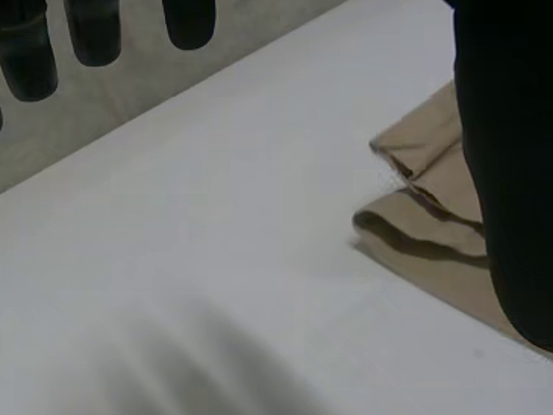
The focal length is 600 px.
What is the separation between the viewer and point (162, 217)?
1.716 ft

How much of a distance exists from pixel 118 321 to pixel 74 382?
2.27 inches

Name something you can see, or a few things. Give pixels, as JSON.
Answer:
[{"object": "shorts", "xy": [435, 191]}]

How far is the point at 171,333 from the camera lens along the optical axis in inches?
15.73

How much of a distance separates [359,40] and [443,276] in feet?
1.39

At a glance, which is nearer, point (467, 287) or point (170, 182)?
point (467, 287)

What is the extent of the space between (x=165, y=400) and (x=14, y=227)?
12.79 inches

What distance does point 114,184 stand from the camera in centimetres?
60.8

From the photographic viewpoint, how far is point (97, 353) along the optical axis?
40.1 centimetres

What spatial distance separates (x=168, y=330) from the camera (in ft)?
1.32

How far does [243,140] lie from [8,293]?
0.27 meters

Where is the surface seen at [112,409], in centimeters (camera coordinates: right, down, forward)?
(-10.3, 12.7, 35.5)

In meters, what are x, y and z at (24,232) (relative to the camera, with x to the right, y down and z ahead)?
(-0.253, 0.024, 0.575)

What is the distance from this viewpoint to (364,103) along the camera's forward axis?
1.948ft

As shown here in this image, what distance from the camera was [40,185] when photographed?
65.9 centimetres

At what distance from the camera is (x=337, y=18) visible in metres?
0.82
